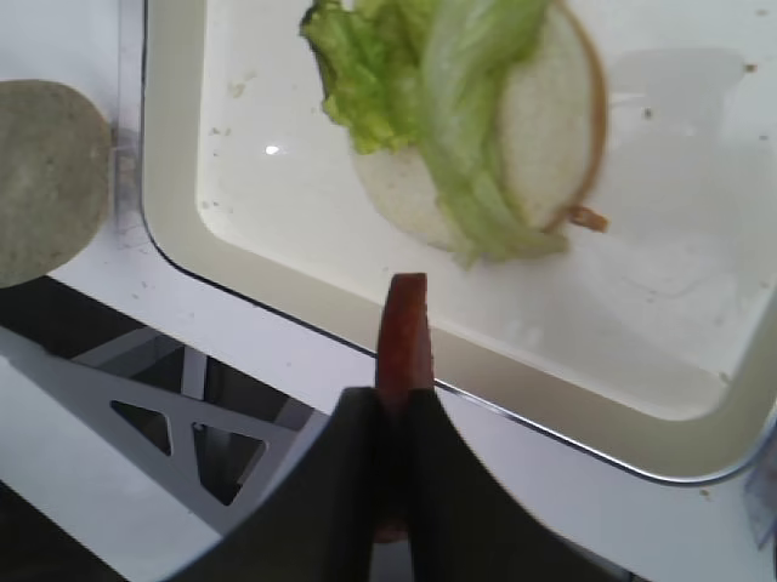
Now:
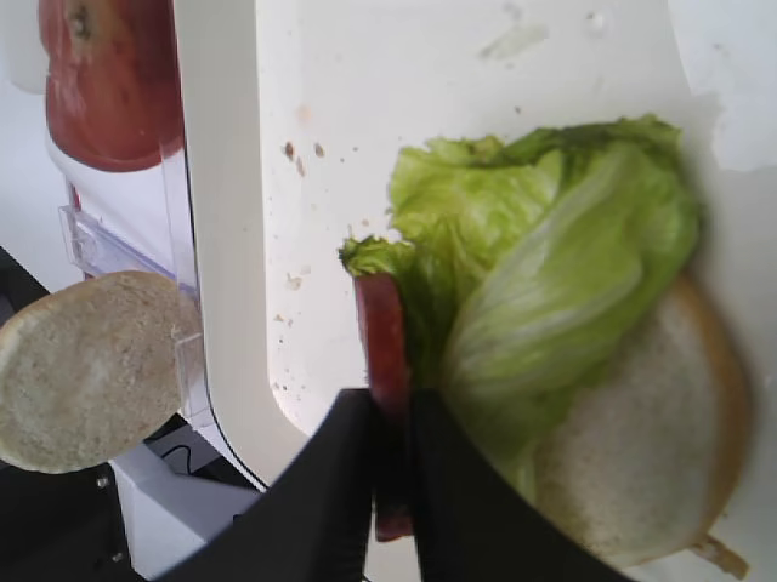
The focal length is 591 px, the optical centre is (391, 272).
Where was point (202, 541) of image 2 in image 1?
[80, 422]
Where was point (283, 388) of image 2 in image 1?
[213, 205]
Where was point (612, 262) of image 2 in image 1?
out of view
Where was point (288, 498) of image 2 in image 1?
on the gripper
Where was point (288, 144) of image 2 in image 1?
out of view
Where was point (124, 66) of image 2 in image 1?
out of view
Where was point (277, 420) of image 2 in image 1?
[204, 236]
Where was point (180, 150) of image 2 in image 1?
out of view
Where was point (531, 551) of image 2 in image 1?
on the gripper
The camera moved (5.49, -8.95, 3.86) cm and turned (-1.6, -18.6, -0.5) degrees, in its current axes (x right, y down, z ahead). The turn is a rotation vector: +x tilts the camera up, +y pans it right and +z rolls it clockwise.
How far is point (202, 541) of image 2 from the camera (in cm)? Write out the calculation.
Match in image 1: (80, 422)
Lens distortion: small
With the camera's turn undone = (80, 422) rotated by (1.6, 18.6, 0.5) degrees = (296, 388)
Disparity in y = 388 - 541 = -153 px
Pixels from centre = 388 - 272 = 116 px
Depth = (focal length · move down - pixels from centre · move ahead) / disparity = (591 · (-8.95) - 116 · 3.86) / (-153) = (-5289.45 - 447.76) / (-153) = -5737.21 / (-153) = 37.5 cm
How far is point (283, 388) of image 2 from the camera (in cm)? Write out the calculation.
Match in image 1: (213, 205)
Lens distortion: small
With the camera's turn undone = (213, 205) rotated by (1.6, 18.6, 0.5) degrees = (410, 191)
Disparity in y = 191 - 388 = -197 px
Pixels from centre = 191 - 272 = -81 px
Depth = (focal length · move down - pixels from centre · move ahead) / disparity = (591 · (-8.95) - (-81) · 3.86) / (-197) = (-5289.45 - (-312.66)) / (-197) = -4976.79 / (-197) = 25.3 cm
